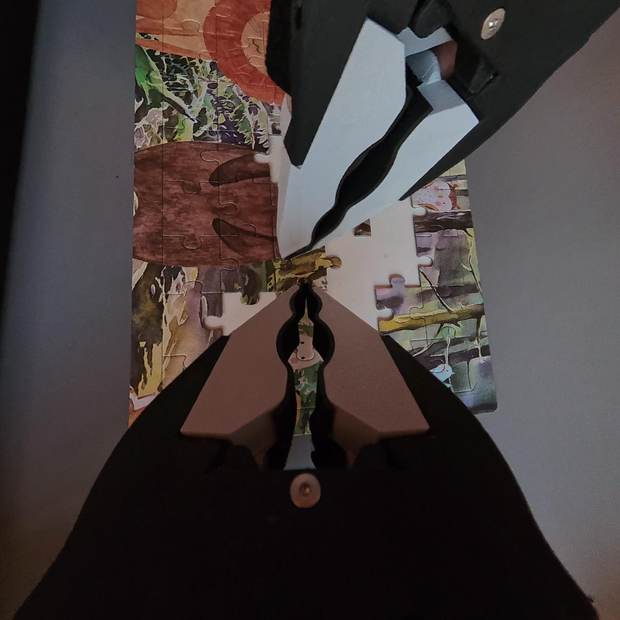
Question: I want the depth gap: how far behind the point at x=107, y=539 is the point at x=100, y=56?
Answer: 10.9 centimeters

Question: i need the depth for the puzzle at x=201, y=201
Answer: 15.5 centimeters

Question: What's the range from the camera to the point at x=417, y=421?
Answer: 6.7 centimeters

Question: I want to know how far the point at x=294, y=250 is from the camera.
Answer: 13.8 centimeters

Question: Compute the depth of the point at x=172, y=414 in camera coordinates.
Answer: 6.9 centimeters

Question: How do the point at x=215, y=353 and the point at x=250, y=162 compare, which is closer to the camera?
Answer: The point at x=215, y=353

